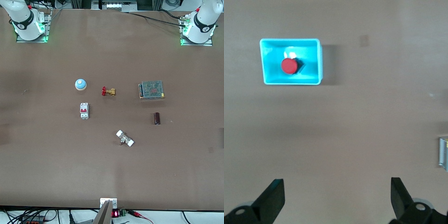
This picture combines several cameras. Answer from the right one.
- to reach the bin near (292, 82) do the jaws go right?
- no
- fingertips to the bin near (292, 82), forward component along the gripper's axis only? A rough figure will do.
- 0.32 m
